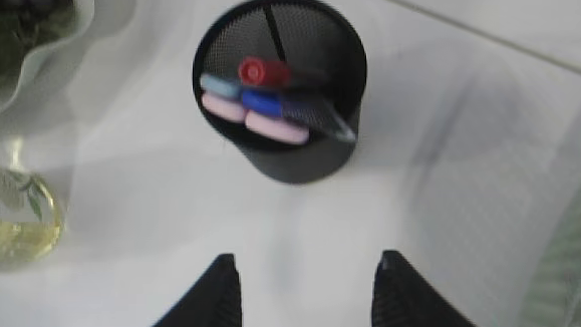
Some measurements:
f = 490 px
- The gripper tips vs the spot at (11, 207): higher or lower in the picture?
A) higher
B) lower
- B
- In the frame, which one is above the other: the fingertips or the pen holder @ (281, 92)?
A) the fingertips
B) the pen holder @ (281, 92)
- B
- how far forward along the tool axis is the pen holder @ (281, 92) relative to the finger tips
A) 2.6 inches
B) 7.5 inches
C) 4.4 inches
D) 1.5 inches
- C
